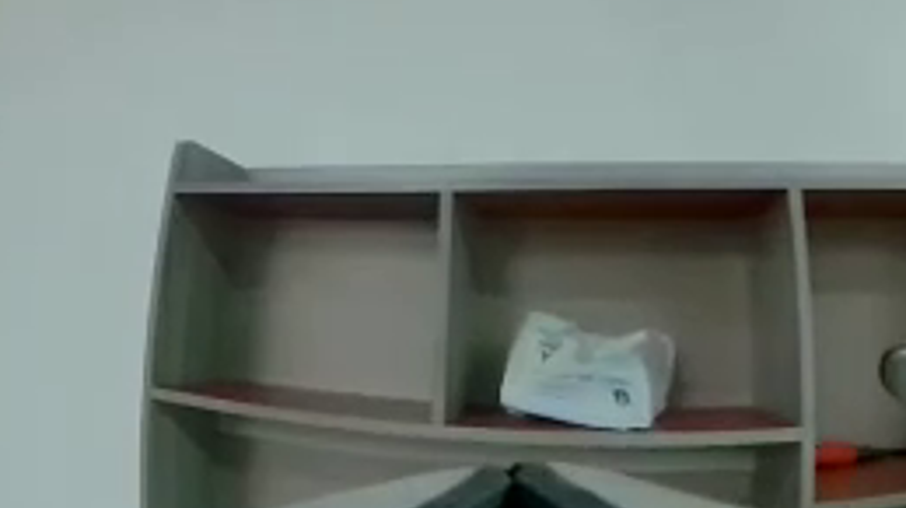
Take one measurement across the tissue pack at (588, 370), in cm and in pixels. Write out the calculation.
True size ≈ 8.4 cm
Edges: (579, 427), (594, 333)
Apparent size = √((594 − 579)² + (427 − 333)²) = 95 px
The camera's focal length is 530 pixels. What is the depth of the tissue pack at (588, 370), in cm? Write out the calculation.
Depth = focal length × true size ÷ apparent size = 530 × 8.4 ÷ 95 = 46.9 cm
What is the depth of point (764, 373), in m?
0.478
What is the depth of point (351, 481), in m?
0.542
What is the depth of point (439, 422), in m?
0.419
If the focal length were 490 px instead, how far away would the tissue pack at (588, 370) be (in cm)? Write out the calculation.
Depth = focal length × true size ÷ apparent size = 490 × 8.4 ÷ 95 = 43.3 cm
